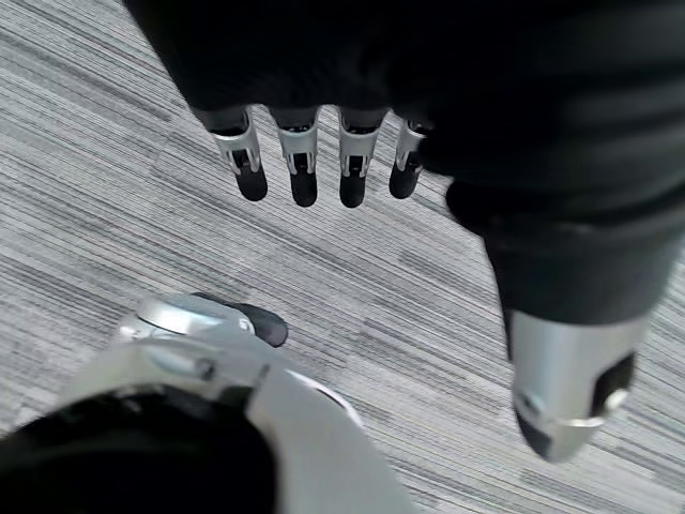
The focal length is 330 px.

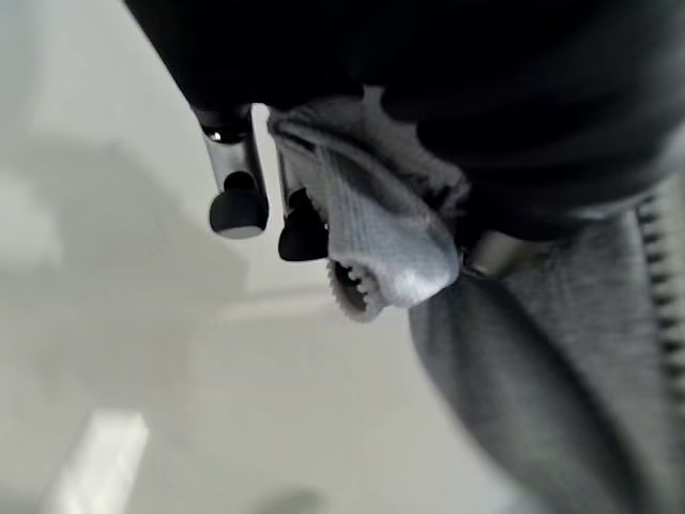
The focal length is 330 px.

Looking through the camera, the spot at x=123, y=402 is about 47.9cm away.
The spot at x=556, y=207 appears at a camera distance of 6.8cm.
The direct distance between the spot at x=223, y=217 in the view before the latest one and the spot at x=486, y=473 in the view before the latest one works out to 71.9cm.
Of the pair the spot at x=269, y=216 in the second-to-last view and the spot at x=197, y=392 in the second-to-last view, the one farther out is the spot at x=269, y=216 in the second-to-last view.
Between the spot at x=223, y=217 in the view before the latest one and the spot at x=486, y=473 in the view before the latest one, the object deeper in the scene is the spot at x=486, y=473 in the view before the latest one.
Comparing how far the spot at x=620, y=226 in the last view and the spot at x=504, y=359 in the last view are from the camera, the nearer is the spot at x=620, y=226 in the last view.
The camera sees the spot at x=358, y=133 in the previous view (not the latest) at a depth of 13.3cm.
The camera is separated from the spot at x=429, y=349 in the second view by 12.0cm.
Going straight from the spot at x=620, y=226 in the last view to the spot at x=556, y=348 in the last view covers 4.0cm.
